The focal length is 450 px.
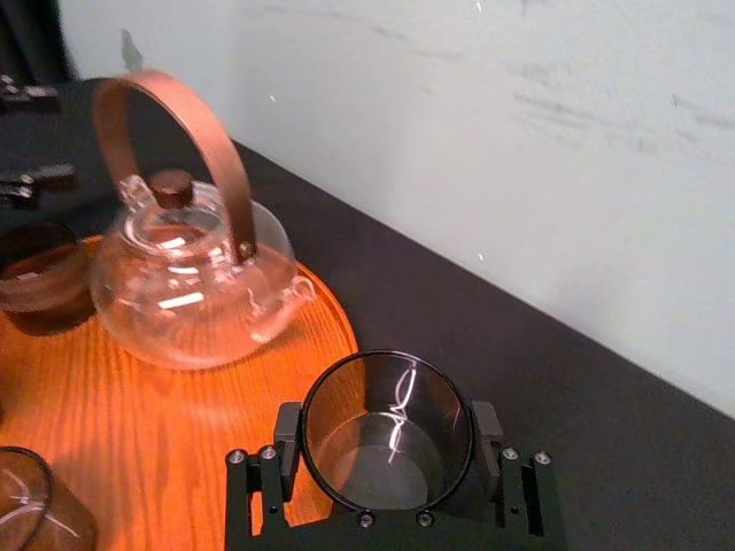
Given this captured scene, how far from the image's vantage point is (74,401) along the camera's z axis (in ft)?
0.997

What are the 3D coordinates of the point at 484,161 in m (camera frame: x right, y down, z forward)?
(0.092, -0.098, 0.365)

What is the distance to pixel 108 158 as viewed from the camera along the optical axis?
0.306 metres

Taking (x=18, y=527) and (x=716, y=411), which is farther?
(x=716, y=411)

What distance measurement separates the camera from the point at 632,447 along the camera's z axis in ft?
0.989

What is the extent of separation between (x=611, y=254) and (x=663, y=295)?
0.045 m

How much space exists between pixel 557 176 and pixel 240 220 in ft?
0.746

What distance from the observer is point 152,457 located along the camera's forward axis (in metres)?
0.278

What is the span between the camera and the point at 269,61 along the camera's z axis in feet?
1.587

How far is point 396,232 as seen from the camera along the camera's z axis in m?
0.472

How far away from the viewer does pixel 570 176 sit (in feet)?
1.060

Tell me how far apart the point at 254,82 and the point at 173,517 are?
17.84 inches

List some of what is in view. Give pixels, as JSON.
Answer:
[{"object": "glass", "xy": [387, 419]}]

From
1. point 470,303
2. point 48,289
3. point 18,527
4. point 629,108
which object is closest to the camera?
point 18,527

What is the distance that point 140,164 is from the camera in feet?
1.810

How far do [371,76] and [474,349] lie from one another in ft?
0.832

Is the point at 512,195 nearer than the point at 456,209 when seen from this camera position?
Yes

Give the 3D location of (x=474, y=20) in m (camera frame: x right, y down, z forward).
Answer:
(0.073, -0.184, 0.314)
